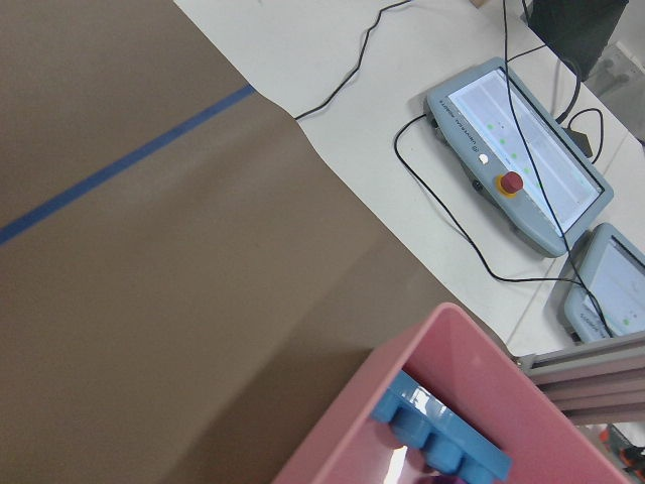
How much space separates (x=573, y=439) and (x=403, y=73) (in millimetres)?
566

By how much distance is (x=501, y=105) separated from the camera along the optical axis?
704 millimetres

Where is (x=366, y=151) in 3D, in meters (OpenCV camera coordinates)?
(0.058, -0.125, 0.629)

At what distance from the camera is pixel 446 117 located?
2.154 ft

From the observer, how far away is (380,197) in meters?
0.599

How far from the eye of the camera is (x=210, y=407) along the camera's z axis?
1.097 feet

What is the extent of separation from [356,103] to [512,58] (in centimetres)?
32.3

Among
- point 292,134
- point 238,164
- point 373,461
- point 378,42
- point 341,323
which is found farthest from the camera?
point 378,42

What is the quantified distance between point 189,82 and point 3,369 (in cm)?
29.7

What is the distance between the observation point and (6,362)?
1.026 ft

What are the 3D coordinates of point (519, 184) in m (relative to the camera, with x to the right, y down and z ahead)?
(0.253, -0.078, 0.604)

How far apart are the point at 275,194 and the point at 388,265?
123 mm

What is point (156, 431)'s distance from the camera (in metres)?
0.319

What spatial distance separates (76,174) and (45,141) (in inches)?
1.62

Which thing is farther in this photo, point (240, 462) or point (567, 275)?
point (567, 275)

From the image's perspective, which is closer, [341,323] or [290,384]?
[290,384]

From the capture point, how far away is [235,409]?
0.339m

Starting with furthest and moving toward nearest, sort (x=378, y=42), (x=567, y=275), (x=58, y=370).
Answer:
(x=378, y=42), (x=567, y=275), (x=58, y=370)

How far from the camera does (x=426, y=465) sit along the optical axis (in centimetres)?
36.3

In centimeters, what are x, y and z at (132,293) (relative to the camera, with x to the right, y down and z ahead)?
(-14.4, 3.7, 35.5)

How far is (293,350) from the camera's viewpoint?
370 millimetres

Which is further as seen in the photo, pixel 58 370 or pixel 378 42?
pixel 378 42

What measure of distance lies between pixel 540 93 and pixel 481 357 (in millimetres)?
583
